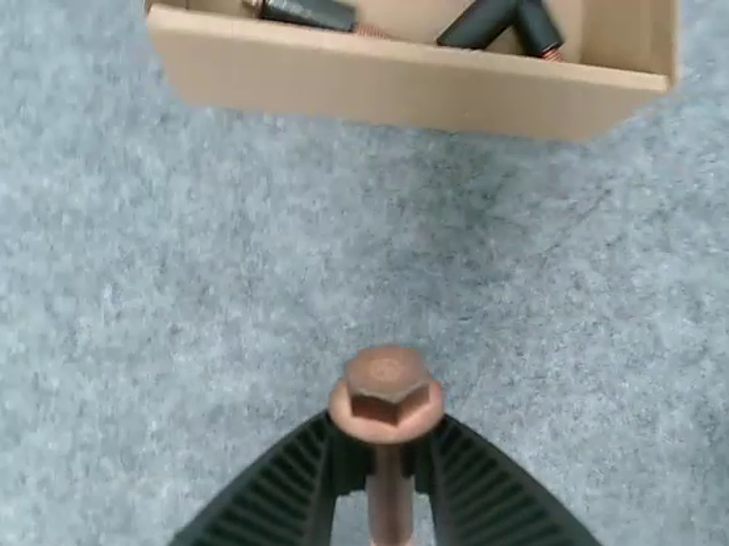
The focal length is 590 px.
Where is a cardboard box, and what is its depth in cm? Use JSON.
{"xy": [226, 58], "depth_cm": 21.2}
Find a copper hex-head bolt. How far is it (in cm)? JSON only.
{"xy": [387, 400], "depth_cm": 11.4}
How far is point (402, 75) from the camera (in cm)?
22.1
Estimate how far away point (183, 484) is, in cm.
24.9
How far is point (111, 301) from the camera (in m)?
0.244
